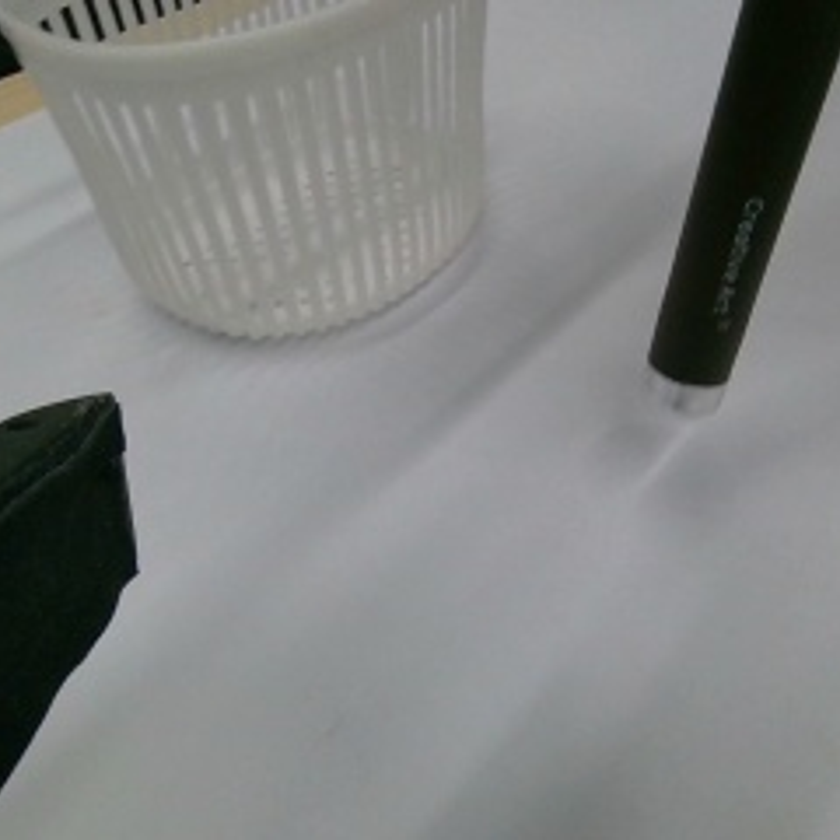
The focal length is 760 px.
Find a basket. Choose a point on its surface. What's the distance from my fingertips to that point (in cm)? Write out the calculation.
Where the fingertips would meet: at (517, 463), depth ~ 11.2 cm
Basket: at (271, 120), depth ~ 17.4 cm
Forward = object depth - fingertip depth = 17.4 - 11.2 = 6.2 cm
Right of the fingertips ~ -5.1 cm
Down from the fingertips ~ -7.5 cm
Straight-line distance = sqrt(forward**2 + right**2 + down**2) = sqrt(6.2**2 + (-5.1)**2 + (-7.5)**2) = 11.0 cm
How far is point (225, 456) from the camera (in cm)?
20.3
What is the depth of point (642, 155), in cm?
30.0
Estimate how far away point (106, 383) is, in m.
0.223
